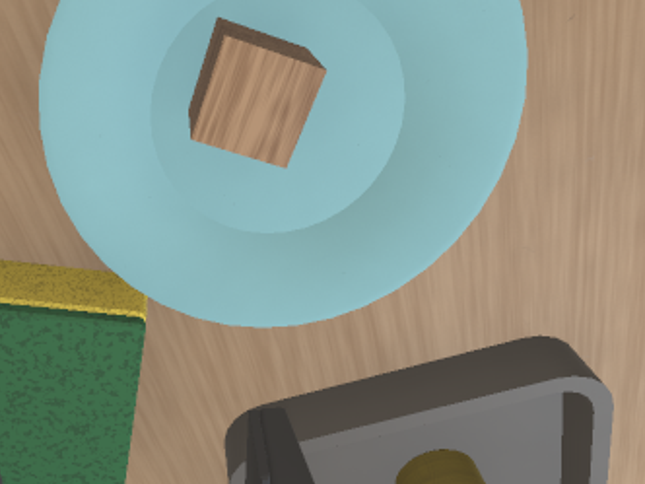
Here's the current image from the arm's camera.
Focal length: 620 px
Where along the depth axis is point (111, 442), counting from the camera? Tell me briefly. Looks like 21.5 centimeters.
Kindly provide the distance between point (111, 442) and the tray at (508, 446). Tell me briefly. Around 18.4 centimeters, point to point.
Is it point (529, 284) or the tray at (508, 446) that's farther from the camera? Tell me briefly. My answer is the tray at (508, 446).
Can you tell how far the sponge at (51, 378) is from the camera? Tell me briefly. Looks like 19.6 centimeters.
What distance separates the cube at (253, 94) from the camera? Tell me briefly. 16.9 centimeters, roughly.
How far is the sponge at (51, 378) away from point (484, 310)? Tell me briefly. Close to 17.0 centimeters.
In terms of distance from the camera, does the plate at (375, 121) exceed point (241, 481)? No.
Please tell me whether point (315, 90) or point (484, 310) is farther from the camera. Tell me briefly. Looks like point (484, 310).
